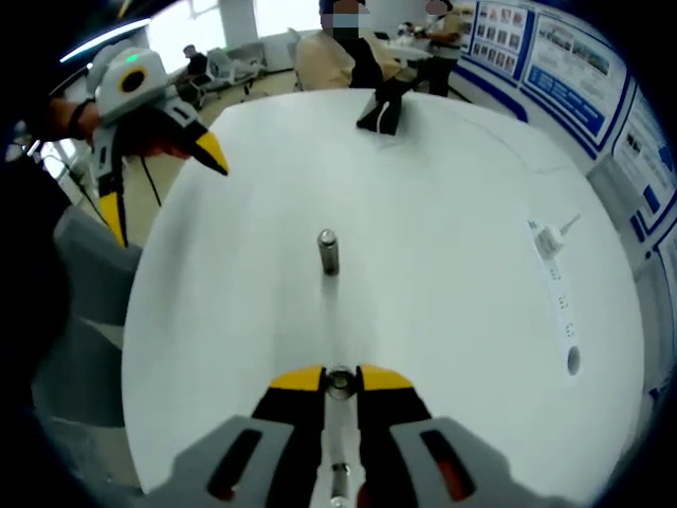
the point at (168, 270) depth from viewpoint: 22cm
depth at the point at (233, 223): 24cm
deeper of the point at (344, 425) and the point at (480, 224): The point at (480, 224)
nearer to lens (the point at (208, 218) / the point at (194, 384)): The point at (194, 384)
the point at (403, 137) camera depth: 33cm
